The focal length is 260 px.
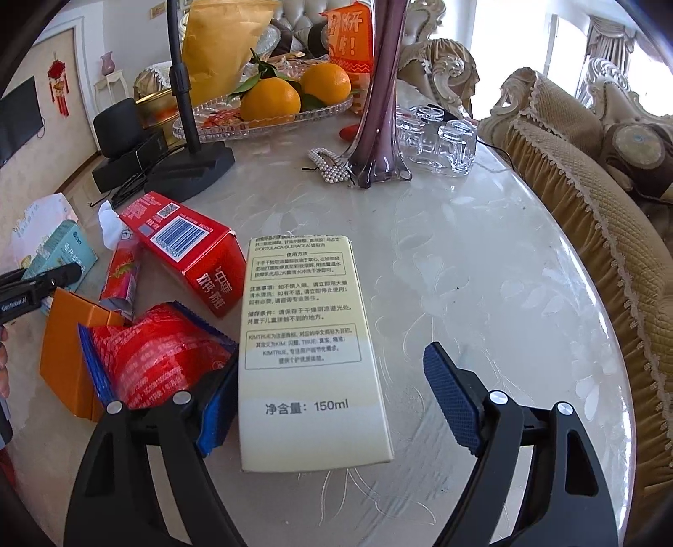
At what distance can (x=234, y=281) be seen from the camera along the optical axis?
13.5 centimetres

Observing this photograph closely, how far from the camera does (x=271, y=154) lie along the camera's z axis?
0.28 meters

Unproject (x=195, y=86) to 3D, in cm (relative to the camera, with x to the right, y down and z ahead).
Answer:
(-28.2, -37.3, 33.9)

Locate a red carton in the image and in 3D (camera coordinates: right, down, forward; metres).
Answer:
(189, 248), at (-0.074, -0.014, 0.111)

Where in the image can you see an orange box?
[72,349]

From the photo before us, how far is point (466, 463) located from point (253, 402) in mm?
105

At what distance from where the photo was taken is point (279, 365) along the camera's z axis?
7.8 centimetres

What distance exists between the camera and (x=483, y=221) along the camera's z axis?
0.21 metres

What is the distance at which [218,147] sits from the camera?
25.0cm

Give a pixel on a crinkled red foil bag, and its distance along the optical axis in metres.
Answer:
(156, 354), 0.087 metres

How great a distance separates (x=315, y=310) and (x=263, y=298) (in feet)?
0.07

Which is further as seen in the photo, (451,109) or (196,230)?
(451,109)

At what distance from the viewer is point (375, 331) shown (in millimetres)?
138

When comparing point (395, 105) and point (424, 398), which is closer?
point (424, 398)

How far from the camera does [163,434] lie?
49mm

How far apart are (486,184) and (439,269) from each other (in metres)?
0.17

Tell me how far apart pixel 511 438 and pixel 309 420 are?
0.196 ft

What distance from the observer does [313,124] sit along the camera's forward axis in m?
0.34

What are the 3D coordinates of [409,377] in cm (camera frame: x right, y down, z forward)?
(3.5, 5.1, 12.2)

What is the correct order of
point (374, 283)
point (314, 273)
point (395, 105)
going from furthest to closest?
point (395, 105) → point (374, 283) → point (314, 273)
